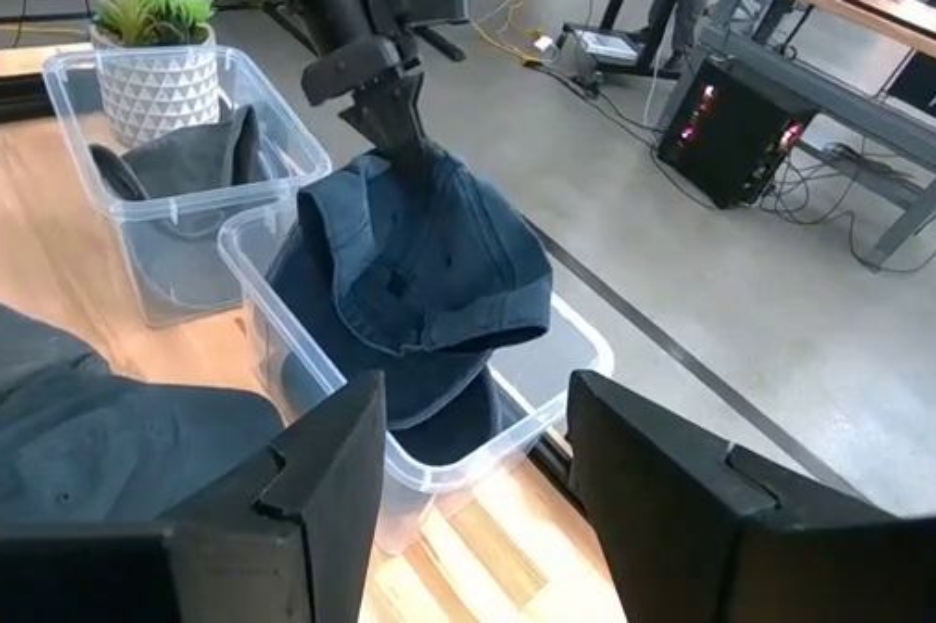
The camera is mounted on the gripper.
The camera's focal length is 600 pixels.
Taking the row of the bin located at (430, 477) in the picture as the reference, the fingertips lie above it.
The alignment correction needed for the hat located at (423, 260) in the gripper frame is 1.5 cm left and 8.0 cm down.
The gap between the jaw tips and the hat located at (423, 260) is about 34.2 cm.
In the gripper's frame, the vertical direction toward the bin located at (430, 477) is down.
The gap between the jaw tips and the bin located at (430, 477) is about 22.9 cm.
